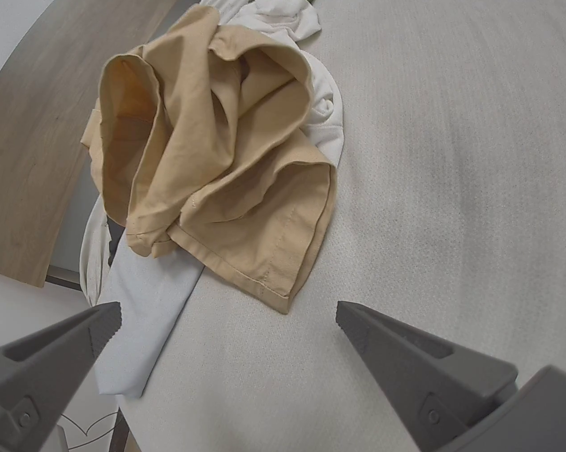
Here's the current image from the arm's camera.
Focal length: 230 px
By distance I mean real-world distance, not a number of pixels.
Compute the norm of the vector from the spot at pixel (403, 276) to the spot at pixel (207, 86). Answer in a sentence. A string stretched from the spot at pixel (403, 276) to the spot at pixel (207, 86) would measure 15.3 centimetres.
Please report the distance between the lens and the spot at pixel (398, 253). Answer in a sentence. The spot at pixel (398, 253) appears at a camera distance of 11.7 centimetres.
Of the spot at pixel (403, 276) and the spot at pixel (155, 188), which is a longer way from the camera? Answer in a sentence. Between the spot at pixel (403, 276) and the spot at pixel (155, 188), the one lying at greater depth is the spot at pixel (155, 188).
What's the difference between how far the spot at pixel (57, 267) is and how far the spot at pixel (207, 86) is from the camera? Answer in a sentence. The difference in camera distance, the spot at pixel (57, 267) minus the spot at pixel (207, 86), is 41.4 centimetres.
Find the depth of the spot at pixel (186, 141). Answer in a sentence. The scene depth at the spot at pixel (186, 141) is 13.3 centimetres.
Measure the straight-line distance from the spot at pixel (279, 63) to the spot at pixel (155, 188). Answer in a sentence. A string stretched from the spot at pixel (279, 63) to the spot at pixel (155, 188) would measure 12.4 centimetres.
